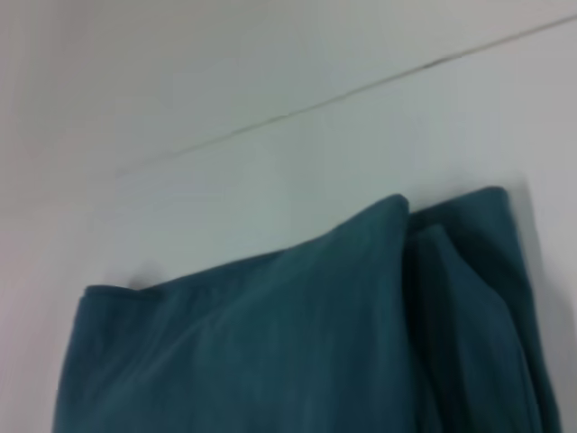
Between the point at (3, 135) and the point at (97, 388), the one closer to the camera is the point at (97, 388).
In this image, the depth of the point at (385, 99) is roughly 32.1cm.
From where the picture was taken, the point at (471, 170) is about 27.2cm away.
